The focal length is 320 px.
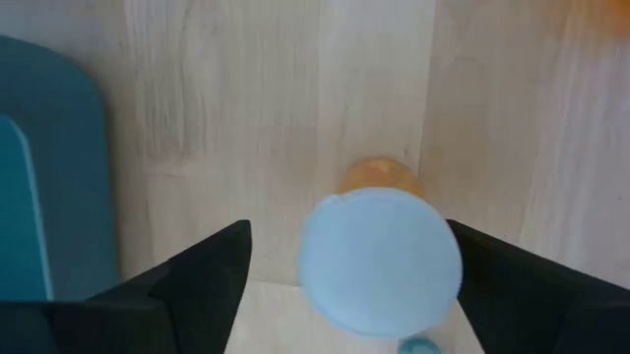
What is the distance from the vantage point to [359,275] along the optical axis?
0.286 feet

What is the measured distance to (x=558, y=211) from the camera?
0.14 metres

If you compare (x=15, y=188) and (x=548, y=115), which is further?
(x=15, y=188)

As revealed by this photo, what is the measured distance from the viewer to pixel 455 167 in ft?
0.46

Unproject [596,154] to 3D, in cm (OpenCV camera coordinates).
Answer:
(11.3, -1.0, 12.8)

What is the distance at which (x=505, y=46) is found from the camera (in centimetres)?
12.4

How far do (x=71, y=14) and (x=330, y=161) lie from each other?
14.6 centimetres

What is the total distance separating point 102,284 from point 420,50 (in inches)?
7.63

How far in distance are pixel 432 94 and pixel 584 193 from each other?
76 mm

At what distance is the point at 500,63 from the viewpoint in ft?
0.41

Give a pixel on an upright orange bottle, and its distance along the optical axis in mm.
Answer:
(381, 258), 85 mm

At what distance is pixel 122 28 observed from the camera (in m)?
0.15

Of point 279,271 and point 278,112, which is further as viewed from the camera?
point 279,271

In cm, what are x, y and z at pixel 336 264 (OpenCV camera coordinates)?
(0.5, 2.3, 8.7)

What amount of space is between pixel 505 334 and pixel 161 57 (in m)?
0.17

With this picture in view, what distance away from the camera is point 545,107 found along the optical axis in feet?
0.42

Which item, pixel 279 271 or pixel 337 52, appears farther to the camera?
pixel 279 271

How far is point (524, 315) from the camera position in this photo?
0.07 meters
